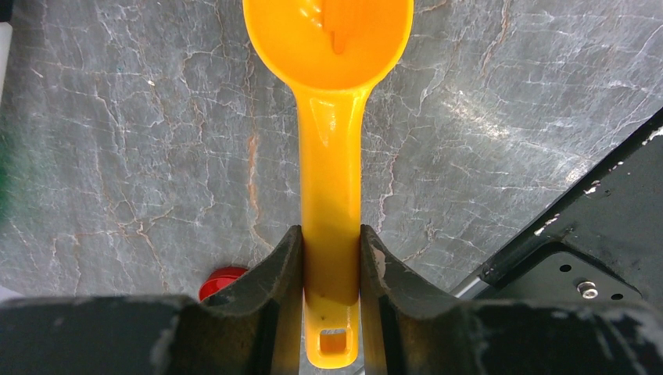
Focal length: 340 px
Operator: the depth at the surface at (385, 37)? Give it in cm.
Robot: 12.3 cm.
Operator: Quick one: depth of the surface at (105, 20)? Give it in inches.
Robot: 6.8 in.
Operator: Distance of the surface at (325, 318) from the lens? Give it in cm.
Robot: 13.2 cm.
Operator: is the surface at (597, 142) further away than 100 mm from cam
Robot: Yes.
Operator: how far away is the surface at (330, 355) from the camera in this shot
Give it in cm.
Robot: 13.6 cm.
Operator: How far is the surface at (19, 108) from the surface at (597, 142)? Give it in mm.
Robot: 335 mm.
